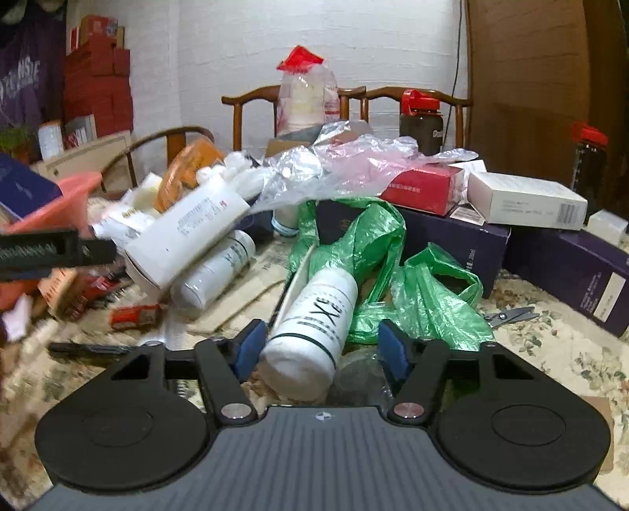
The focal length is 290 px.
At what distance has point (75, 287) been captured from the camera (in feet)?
0.709

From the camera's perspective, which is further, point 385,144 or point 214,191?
point 385,144

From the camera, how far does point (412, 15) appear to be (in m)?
0.948

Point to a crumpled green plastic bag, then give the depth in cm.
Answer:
[429,299], 15.7 cm

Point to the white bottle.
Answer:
(315, 326)

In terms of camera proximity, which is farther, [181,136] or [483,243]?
[181,136]

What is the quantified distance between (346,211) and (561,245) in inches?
7.83

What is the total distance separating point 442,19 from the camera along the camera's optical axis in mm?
943

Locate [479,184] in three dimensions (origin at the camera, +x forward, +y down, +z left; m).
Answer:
(0.227, -0.061, -0.135)

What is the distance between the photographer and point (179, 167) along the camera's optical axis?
1.013 ft

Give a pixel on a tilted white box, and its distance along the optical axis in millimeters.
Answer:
[185,236], 210 millimeters

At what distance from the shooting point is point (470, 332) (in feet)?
0.418

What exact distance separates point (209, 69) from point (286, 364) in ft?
4.937

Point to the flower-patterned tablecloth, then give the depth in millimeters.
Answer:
(550, 338), 172 millimeters

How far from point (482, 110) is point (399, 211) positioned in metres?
1.165

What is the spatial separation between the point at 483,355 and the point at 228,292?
212 mm

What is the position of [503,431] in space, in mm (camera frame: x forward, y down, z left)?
(44, 36, -36)

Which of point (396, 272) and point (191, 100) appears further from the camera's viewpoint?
point (191, 100)

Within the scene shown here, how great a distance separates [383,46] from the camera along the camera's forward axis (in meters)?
1.040

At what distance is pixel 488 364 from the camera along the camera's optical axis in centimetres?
7.2

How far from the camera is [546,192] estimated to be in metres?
0.198
